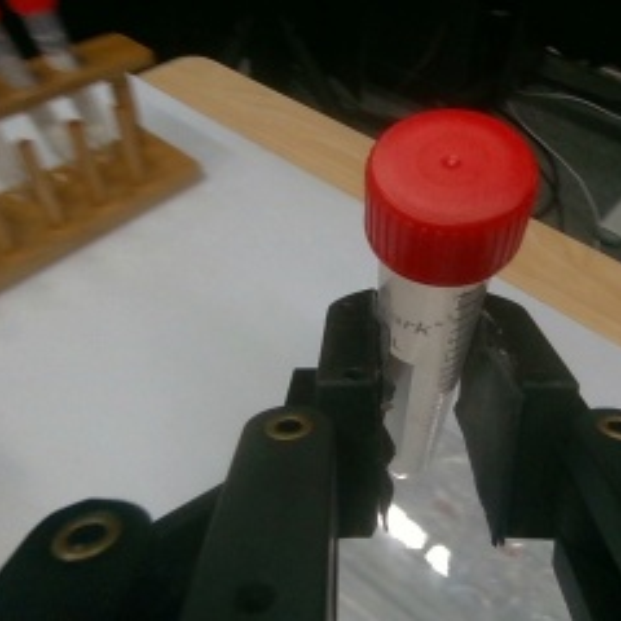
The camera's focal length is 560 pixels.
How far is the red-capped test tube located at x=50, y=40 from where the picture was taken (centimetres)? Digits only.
31.6
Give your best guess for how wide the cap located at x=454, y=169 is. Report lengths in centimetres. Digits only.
1.6
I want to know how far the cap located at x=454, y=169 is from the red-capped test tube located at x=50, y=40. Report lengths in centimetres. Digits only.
35.1
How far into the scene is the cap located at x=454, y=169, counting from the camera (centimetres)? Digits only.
5.4
